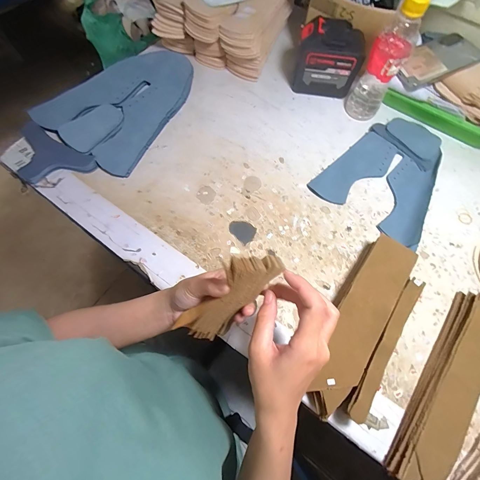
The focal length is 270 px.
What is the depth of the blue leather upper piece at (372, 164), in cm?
46.8
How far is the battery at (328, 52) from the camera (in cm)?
51.6
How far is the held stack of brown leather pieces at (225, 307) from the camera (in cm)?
28.0
